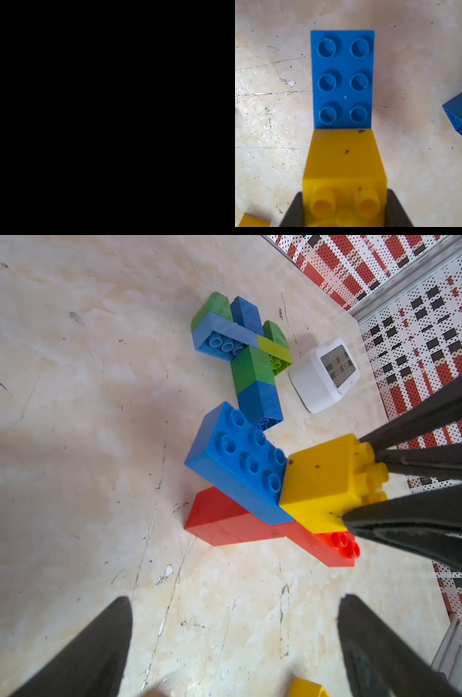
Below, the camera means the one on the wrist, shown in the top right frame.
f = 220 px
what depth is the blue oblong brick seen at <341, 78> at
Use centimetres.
Approx. 11.0 cm

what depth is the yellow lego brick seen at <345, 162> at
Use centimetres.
Approx. 8.8 cm

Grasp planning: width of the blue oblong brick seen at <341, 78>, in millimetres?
Approx. 31 mm

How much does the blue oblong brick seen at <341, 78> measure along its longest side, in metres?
Approx. 0.047 m

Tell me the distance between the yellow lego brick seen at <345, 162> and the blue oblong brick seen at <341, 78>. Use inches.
Approx. 1.5 in

